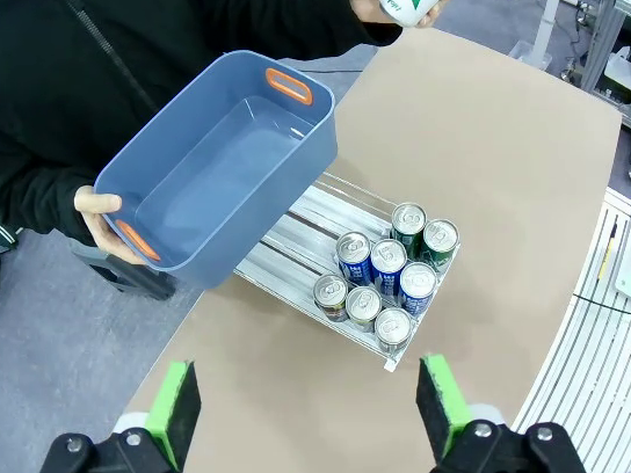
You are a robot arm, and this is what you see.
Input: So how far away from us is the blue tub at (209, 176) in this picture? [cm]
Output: 56.0 cm
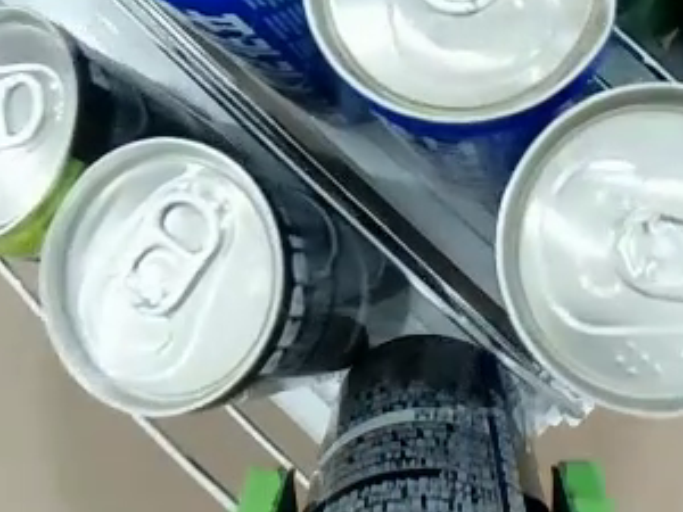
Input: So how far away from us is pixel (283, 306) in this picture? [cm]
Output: 15.0 cm
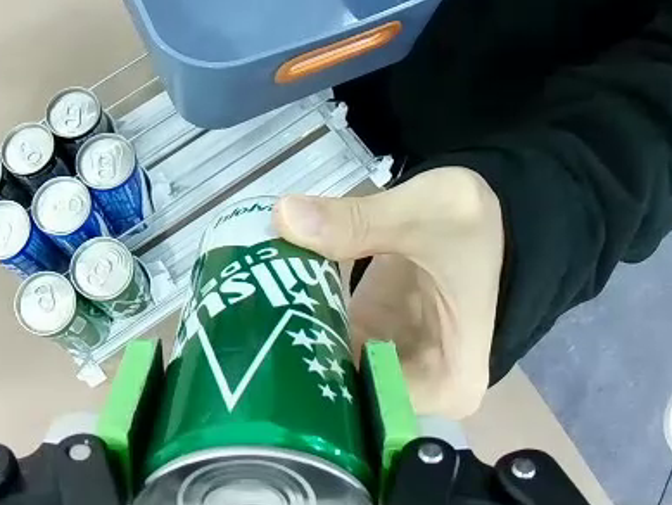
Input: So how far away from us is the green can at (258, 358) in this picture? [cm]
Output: 12.1 cm
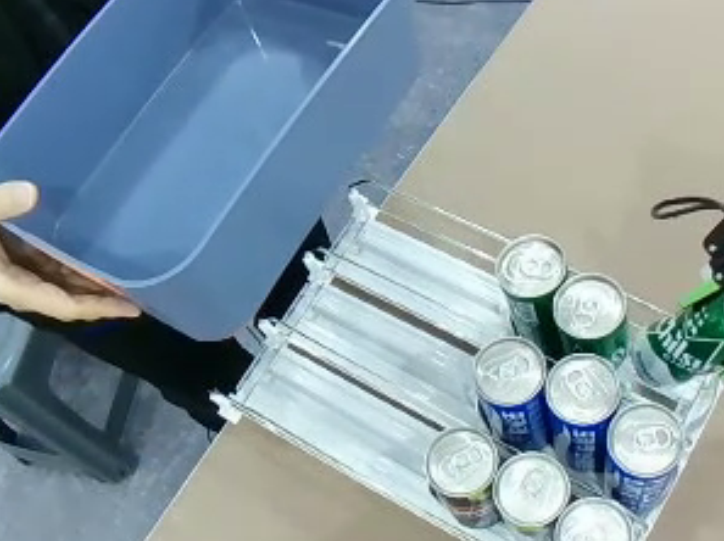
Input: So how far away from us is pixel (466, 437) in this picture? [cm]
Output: 59.5 cm
